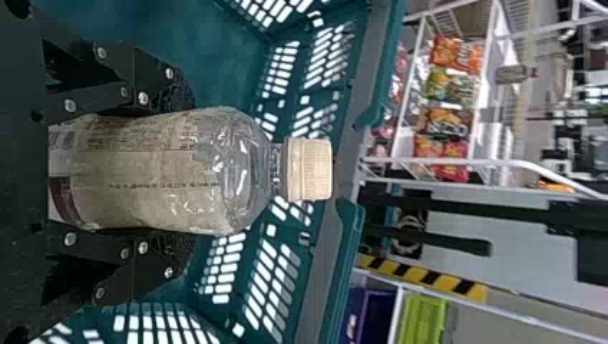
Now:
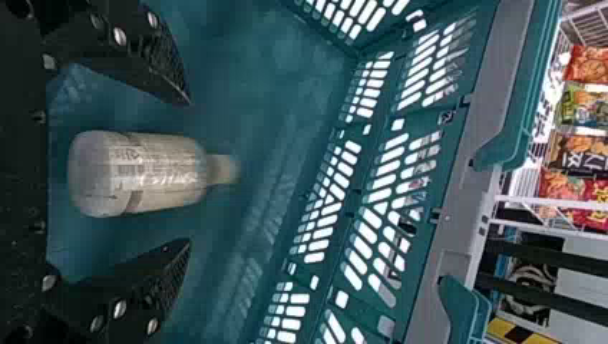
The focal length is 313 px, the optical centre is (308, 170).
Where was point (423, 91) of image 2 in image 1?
[322, 75]
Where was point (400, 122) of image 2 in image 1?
[307, 98]
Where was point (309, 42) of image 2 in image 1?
[227, 27]
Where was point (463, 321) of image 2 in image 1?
[349, 220]
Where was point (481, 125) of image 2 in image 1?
[358, 100]
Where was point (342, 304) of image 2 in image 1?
[271, 233]
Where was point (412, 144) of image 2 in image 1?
[315, 114]
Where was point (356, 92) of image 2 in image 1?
[270, 72]
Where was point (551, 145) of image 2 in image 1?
[421, 116]
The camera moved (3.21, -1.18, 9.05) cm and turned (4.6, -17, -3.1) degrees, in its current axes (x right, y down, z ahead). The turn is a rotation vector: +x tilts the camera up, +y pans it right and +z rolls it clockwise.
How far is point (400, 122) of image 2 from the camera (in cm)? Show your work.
In image 1: (307, 98)
Lens distortion: small
With the camera's turn undone = (307, 98) rotated by (-4.6, 17, 3.1) degrees = (405, 124)
Disparity in x = 405 - 400 = 5 px, too small to triangulate
Depth by eye ~ 30.4 cm
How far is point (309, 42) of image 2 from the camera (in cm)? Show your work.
In image 1: (227, 27)
Lens distortion: small
With the camera's turn undone = (227, 27) rotated by (-4.6, 17, 3.1) degrees = (329, 58)
Disparity in x = 329 - 309 = 20 px
Pixels from centre = 329 - 308 = 21 px
Depth = (focal length * move right - pixels from centre * move ahead) / disparity = (313 * 3.21 - 21 * 9.05) / 20 = (1004.73 - 190.05) / 20 = 814.68 / 20 = 40.7 cm
